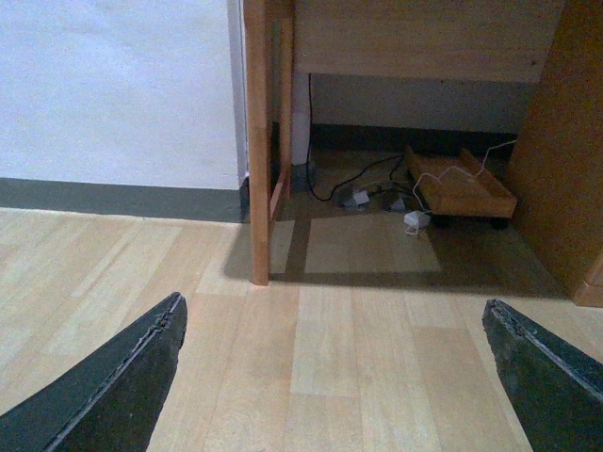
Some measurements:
distance from camera to pixel x=253, y=82 - 68.2 centimeters
depth at pixel x=287, y=37 - 105.1 centimeters
depth of pixel x=357, y=383 - 67.2 centimeters
